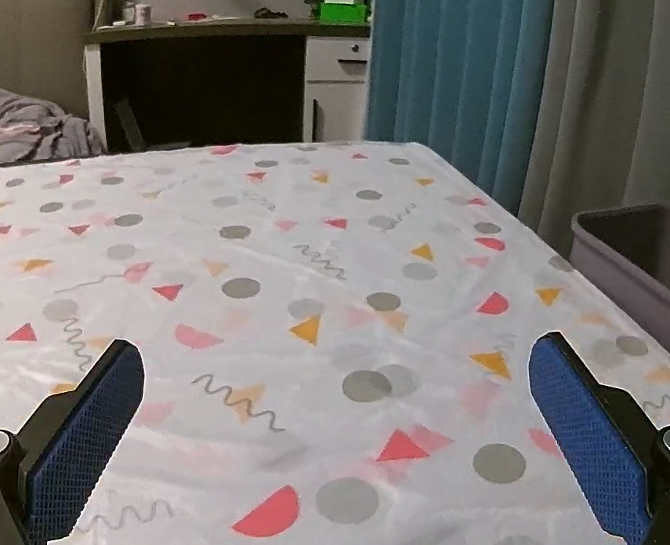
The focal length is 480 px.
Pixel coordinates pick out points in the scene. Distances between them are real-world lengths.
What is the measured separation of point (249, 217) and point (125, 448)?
1.030 feet

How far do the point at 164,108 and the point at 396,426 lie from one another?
1.673m

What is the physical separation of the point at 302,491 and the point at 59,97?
5.591 ft

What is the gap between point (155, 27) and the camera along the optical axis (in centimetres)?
125.8

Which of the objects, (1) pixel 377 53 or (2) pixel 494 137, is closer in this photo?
(2) pixel 494 137

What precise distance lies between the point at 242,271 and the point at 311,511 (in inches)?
9.45

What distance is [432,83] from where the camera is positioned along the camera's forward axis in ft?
3.450

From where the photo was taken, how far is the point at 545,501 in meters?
0.225

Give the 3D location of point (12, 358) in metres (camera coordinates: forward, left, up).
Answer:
(0.291, 0.236, -0.071)

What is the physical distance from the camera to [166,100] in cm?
162.5

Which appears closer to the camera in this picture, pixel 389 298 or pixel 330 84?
pixel 389 298

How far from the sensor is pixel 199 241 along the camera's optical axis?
0.461m

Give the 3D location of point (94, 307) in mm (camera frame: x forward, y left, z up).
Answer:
(356, 195, -33)

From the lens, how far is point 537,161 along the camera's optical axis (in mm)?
692

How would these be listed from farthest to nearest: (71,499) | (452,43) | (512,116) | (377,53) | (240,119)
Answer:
1. (240,119)
2. (377,53)
3. (452,43)
4. (512,116)
5. (71,499)

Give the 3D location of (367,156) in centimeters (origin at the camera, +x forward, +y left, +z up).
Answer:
(71.4, -4.9, 17.6)

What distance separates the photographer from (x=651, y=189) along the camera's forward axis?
53.0cm

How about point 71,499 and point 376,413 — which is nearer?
point 71,499

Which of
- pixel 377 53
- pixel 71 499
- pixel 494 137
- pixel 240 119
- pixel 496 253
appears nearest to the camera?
pixel 71 499

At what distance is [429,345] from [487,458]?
0.354 ft

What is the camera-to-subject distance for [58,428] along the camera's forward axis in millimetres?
74

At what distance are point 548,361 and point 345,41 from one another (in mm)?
1497

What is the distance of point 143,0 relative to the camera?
162.3 centimetres
